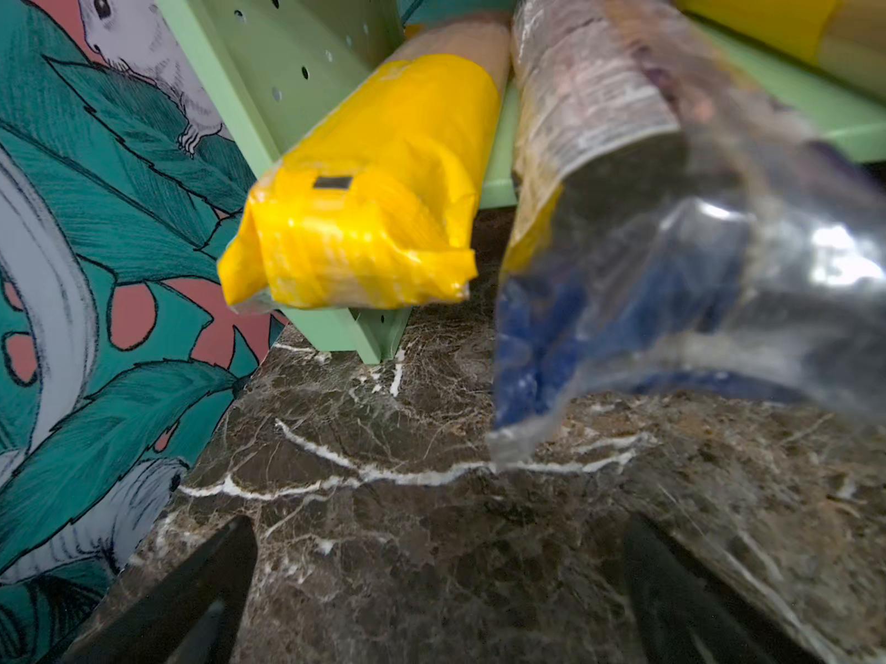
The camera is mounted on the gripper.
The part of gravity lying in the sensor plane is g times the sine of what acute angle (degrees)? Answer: about 46°
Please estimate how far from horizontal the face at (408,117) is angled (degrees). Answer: about 22°
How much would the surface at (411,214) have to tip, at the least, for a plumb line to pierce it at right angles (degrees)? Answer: about 58°
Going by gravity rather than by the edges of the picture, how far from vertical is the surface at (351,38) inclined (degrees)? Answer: about 0°
